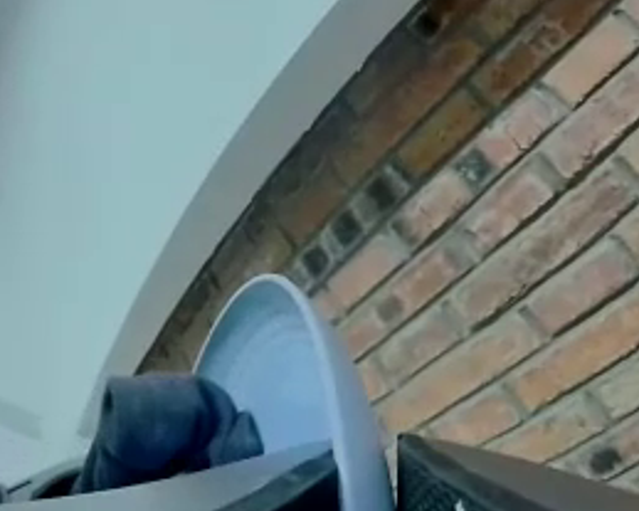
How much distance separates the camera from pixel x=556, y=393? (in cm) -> 34.1 cm or so.
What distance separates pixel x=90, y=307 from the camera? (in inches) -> Approximately 24.3 in.
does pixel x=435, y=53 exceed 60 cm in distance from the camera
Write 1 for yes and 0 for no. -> 0
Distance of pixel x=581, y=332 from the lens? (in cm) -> That's 32.5 cm.
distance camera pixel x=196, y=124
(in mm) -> Roughly 412 mm from the viewpoint.
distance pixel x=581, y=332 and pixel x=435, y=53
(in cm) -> That's roughly 35.7 cm.
